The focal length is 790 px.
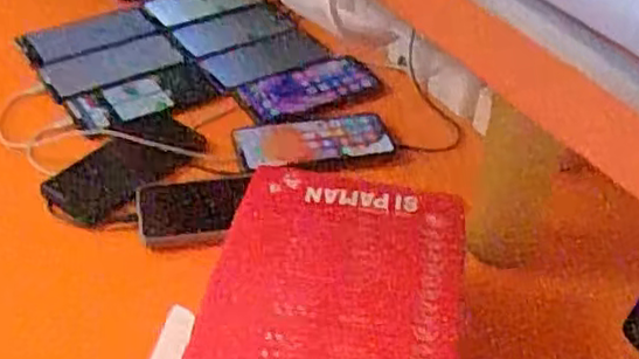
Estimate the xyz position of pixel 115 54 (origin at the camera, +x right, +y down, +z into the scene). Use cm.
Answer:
(-25.5, -15.6, 98.0)

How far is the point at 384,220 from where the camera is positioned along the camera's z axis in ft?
2.08

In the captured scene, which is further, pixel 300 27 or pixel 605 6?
pixel 300 27

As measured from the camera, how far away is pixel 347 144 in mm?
857

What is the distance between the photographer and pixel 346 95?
0.94 meters

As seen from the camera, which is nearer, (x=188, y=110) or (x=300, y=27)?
(x=188, y=110)

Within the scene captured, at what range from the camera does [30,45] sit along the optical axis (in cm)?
99.0

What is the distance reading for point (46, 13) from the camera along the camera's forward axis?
1.16 meters

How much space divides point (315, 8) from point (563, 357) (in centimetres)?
37.5

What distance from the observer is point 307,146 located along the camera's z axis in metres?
0.85

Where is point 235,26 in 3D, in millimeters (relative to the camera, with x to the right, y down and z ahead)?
(-113, -205, 1051)

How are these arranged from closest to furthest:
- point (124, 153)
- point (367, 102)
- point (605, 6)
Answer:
point (605, 6) < point (124, 153) < point (367, 102)

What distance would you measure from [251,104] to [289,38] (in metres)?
0.16

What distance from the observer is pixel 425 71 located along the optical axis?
0.96 m

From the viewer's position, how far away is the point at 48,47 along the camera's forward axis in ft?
3.24

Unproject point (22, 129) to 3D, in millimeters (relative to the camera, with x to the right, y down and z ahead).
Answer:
(-322, -55, 856)

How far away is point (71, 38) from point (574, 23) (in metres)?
0.72

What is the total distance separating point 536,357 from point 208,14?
62.8cm

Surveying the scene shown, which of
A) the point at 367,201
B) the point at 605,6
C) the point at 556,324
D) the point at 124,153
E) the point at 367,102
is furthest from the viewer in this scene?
the point at 367,102

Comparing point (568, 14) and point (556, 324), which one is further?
point (556, 324)

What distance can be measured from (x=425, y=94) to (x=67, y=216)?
44.4cm

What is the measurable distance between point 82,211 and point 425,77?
1.432 feet

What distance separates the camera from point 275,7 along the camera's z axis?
3.549 feet
